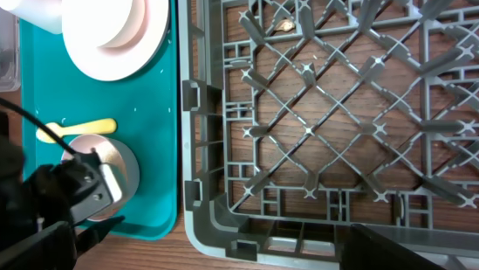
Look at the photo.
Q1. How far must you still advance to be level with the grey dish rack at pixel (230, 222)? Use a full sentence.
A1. Along the tool axis, the grey dish rack at pixel (230, 222) sits beyond the tool tip by 173 mm.

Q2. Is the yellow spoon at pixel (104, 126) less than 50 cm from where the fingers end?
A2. Yes

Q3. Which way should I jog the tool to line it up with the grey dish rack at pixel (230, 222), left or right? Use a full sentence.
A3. Aligning the TCP with the grey dish rack at pixel (230, 222) requires a shift to the right.

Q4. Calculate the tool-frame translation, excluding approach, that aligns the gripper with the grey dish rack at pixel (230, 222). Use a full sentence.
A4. Aligning the claw with the grey dish rack at pixel (230, 222) in the tool frame takes 24 mm to the right and 147 mm down.

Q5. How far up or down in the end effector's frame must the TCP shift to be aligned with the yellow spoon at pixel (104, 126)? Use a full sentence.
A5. The up/down offset of the yellow spoon at pixel (104, 126) from the tool axis, in the gripper's own frame, is 91 mm down.

